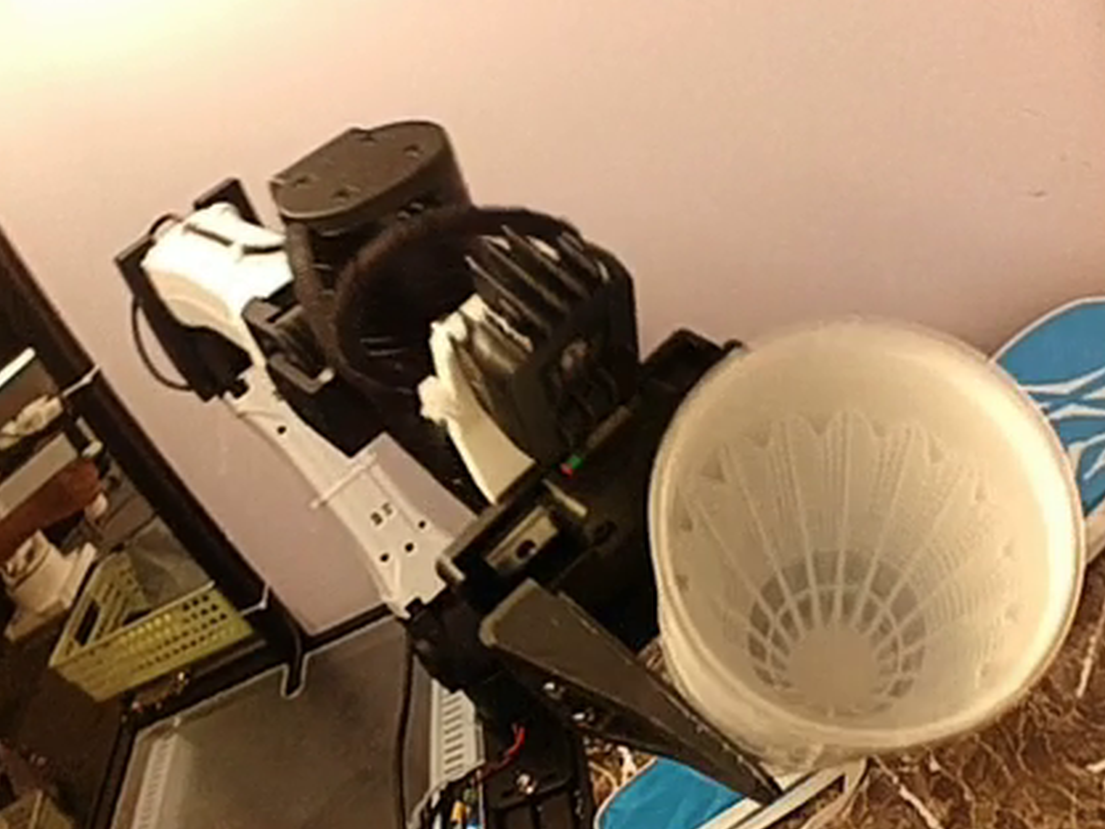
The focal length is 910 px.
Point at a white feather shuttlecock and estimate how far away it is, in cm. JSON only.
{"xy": [851, 623], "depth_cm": 14.0}
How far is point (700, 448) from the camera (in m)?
0.138
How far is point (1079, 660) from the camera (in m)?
0.535
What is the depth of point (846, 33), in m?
0.686
